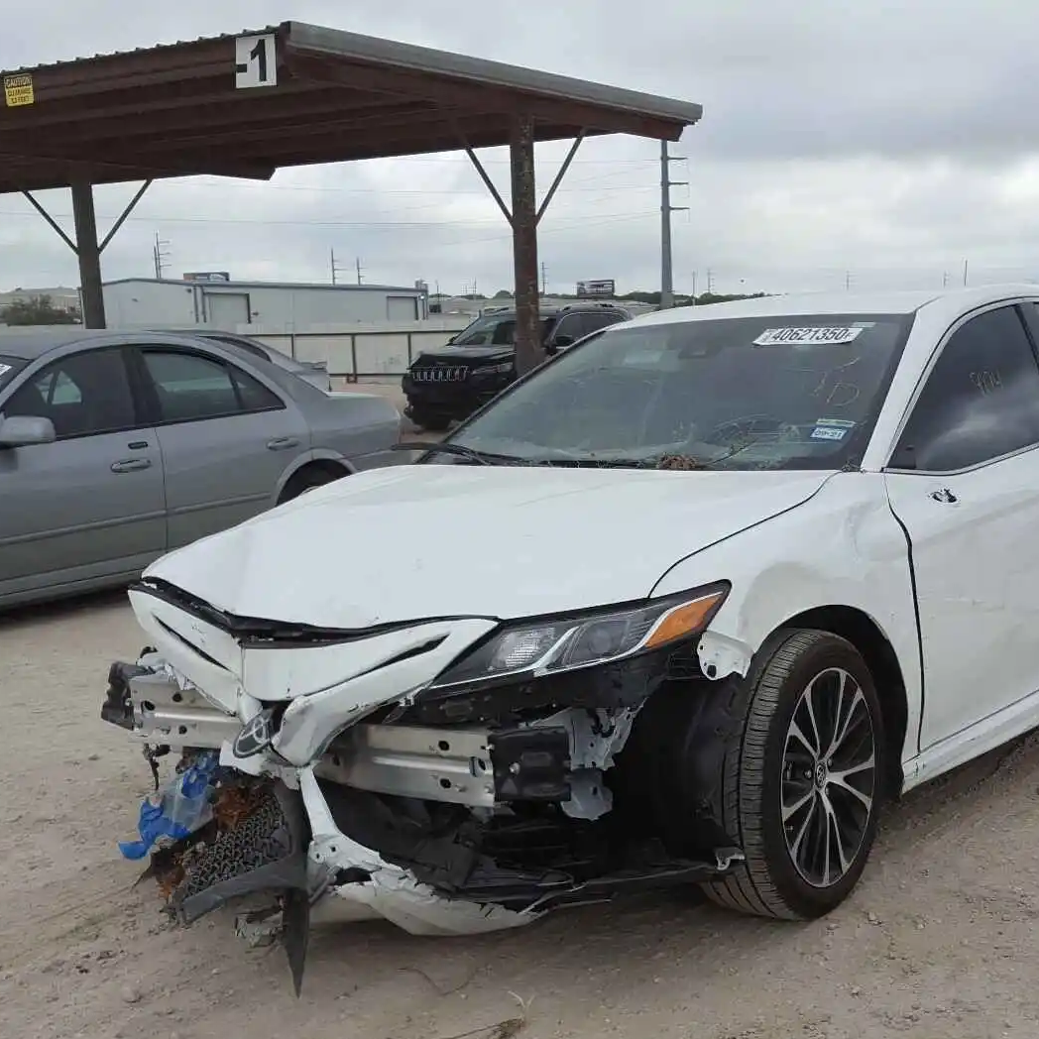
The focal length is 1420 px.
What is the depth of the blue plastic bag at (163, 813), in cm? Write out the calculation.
Opposite edges: (218, 754), (123, 857)
Real size ≈ 36.5 cm
Apparent size = √((218 − 123)² + (857 − 754)²) = 140 px
Depth = focal length × real size ÷ apparent size = 1420 × 36.5 ÷ 140 = 370.2 cm
